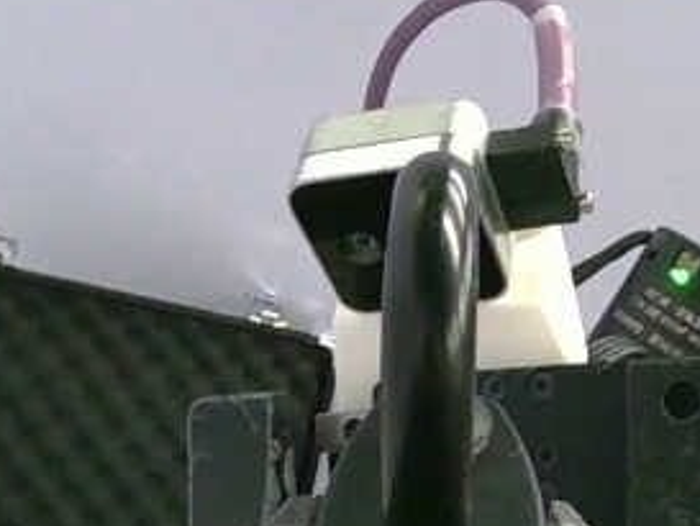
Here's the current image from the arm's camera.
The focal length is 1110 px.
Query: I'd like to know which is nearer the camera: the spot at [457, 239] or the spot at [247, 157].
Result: The spot at [457, 239].
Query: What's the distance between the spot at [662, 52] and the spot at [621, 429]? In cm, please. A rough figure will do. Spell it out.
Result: Fifty-six centimetres.
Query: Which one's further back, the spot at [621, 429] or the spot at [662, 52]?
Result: The spot at [662, 52].
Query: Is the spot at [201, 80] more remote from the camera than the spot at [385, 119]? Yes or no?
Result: Yes.
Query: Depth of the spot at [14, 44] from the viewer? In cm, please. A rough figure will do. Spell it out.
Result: Eighty-one centimetres.
